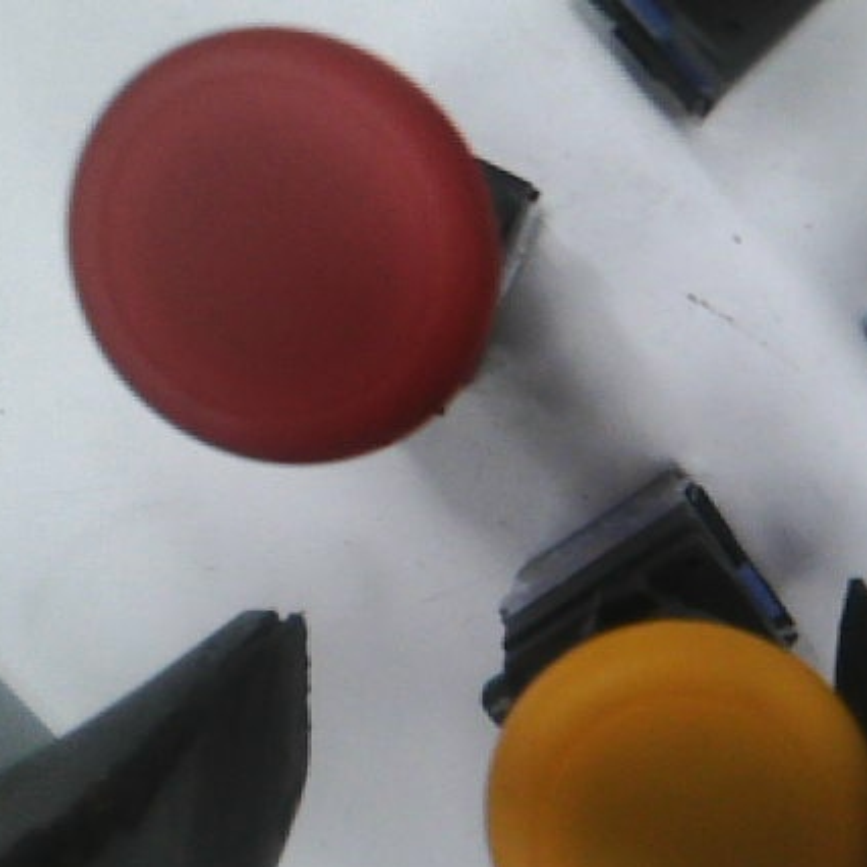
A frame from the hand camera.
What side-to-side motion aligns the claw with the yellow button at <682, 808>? 10 millimeters right
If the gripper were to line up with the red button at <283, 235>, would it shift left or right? Left
